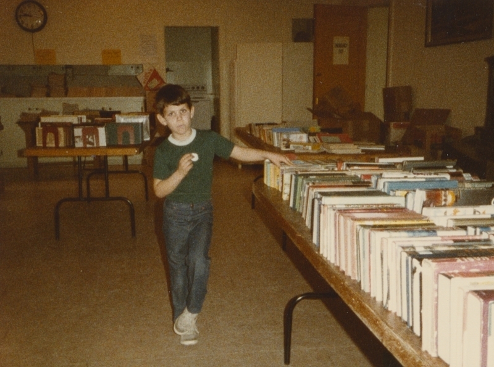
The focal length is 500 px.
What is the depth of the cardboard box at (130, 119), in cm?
438.7
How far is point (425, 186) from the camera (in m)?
1.921
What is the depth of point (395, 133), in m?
5.211
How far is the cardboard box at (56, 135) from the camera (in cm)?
384.2
